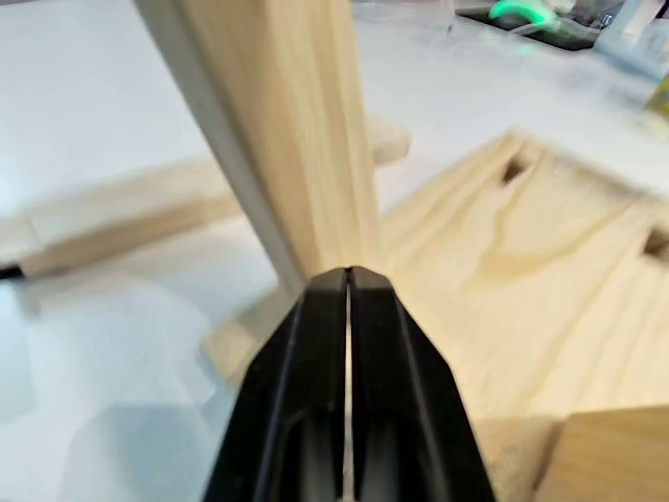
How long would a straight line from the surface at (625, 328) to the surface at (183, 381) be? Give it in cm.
about 20.0 cm
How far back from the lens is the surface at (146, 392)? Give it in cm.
about 12.1 cm
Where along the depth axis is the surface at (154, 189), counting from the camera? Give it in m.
about 0.171 m
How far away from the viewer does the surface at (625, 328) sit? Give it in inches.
about 5.9 in
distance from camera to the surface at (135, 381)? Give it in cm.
about 12.3 cm
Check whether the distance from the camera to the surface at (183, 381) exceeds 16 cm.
no
